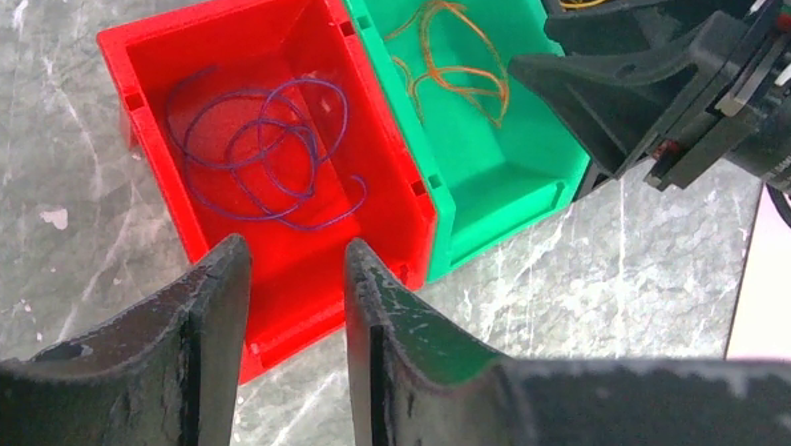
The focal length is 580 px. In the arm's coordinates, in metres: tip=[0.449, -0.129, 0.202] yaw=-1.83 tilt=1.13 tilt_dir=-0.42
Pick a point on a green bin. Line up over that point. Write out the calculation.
Green bin: pixel (501, 173)
Where the gripper would land: (203, 278)
Offset right in the picture ≈ 0.197 m
Offset up in the picture ≈ 0.075 m
Picture right, in the arm's axes = (cos(yaw), sin(yaw)) = (cos(-1.83), sin(-1.83)) = (-0.256, -0.967)
Picture up, in the arm's axes = (-sin(yaw), cos(yaw)) = (0.967, -0.256)
Move = offset right · picture right + offset up · picture up = 0.197 · (-0.256, -0.967) + 0.075 · (0.967, -0.256) = (0.022, -0.210) m
New position = tip + move = (0.449, -0.129) + (0.022, -0.210) = (0.471, -0.339) m
Distance to move = √(0.022² + (-0.210)²) = 0.211 m
Lined up already (within 0.02 m)? 0.211 ≥ 0.02, so no
